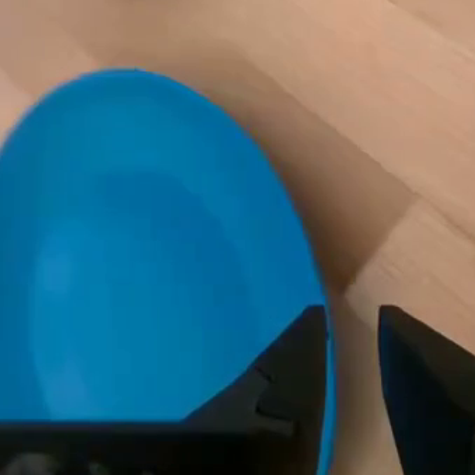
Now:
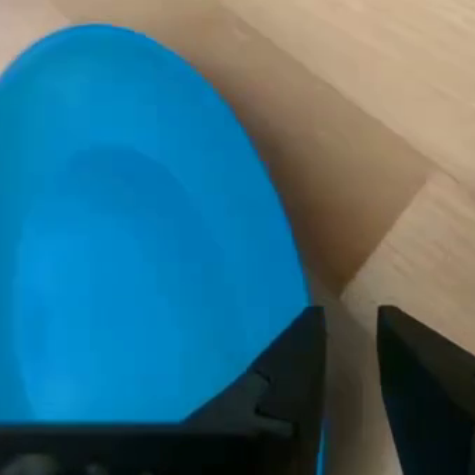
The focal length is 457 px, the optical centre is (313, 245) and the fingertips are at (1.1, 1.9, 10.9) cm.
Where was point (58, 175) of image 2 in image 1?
[84, 192]
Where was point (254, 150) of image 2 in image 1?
[275, 179]
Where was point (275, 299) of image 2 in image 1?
[288, 300]
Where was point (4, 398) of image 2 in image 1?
[20, 394]
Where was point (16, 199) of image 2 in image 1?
[39, 212]
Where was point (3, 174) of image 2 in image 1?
[28, 189]
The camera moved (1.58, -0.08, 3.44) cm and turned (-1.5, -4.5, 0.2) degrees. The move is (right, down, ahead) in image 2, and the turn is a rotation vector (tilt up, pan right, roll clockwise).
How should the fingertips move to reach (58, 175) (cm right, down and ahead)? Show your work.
Match in image 1: (84, 192)
Lens distortion: small
Corrected for the turn = (84, 192) rotated by (1.5, 4.5, -0.2) degrees = (126, 183)
Parallax in x = 126 - 58 = 68 px
Pixels from centre = 126 - 313 = -187 px
Depth = (focal length * move right - pixels from centre * move ahead) / parallax = (457 * 1.58 - (-187) * 3.44) / 68 = (722.06 - (-643.28)) / 68 = 1365.34 / 68 = 20.1 cm
Right of the camera = (x - centre x) * depth / focal length = (58 - 313) * 20.1 / 457 = -11.2 cm
Down from the camera = (y - centre y) * depth / focal length = (175 - 245) * 20.1 / 457 = -3.1 cm
Offset = (right, down, depth) - fingertips = (-11.2, -3.1, 20.1) - (1.1, 1.9, 10.9) = (-12.3, -5.0, 9.2) cm
Would closing now pinch that exact spot? no
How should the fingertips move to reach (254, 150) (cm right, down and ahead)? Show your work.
Match in image 1: (275, 179)
Lens distortion: small
Corrected for the turn = (275, 179) rotated by (1.5, 4.5, -0.2) degrees = (311, 167)
Parallax in x = 311 - 254 = 57 px
Pixels from centre = 311 - 313 = -2 px
Depth = (focal length * move right - pixels from centre * move ahead) / parallax = (457 * 1.58 - (-2) * 3.44) / 57 = (722.06 - (-6.88)) / 57 = 728.94 / 57 = 12.8 cm
Right of the camera = (x - centre x) * depth / focal length = (254 - 313) * 12.8 / 457 = -1.7 cm
Down from the camera = (y - centre y) * depth / focal length = (150 - 245) * 12.8 / 457 = -2.7 cm
Offset = (right, down, depth) - fingertips = (-1.7, -2.7, 12.8) - (1.1, 1.9, 10.9) = (-2.8, -4.6, 1.9) cm
Would closing now pinch that exact spot? no
